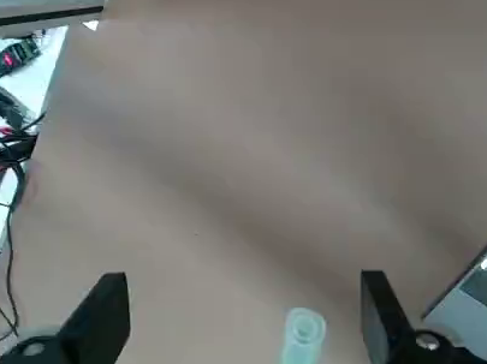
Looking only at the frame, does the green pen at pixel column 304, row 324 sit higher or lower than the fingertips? Lower
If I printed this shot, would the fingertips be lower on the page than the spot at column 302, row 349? No
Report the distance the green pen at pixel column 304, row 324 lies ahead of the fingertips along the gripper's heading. Roughly 1.0 centimeters
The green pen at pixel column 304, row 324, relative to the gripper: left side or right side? Right
